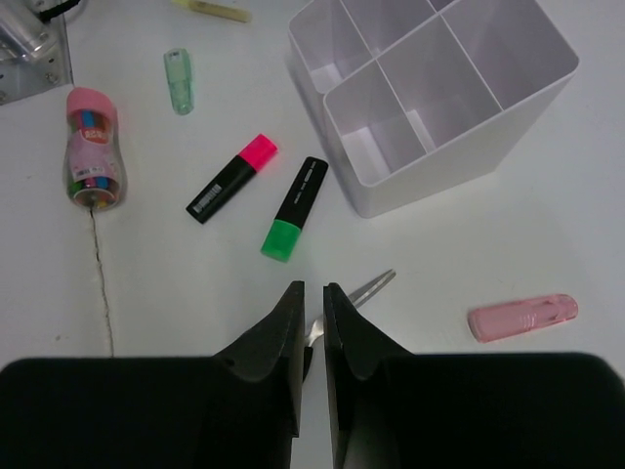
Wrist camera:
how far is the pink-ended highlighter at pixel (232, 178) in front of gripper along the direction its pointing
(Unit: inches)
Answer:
around 8.0 inches
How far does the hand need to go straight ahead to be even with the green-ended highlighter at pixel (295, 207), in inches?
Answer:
around 6.7 inches
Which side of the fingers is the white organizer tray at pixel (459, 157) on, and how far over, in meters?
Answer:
right: 0.112 meters
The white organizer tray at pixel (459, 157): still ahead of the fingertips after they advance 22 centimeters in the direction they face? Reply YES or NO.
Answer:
NO
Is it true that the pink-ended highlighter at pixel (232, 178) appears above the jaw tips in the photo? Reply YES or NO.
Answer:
YES
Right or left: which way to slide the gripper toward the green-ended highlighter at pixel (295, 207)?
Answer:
left
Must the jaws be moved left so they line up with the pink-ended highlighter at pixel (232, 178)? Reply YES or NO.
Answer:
YES
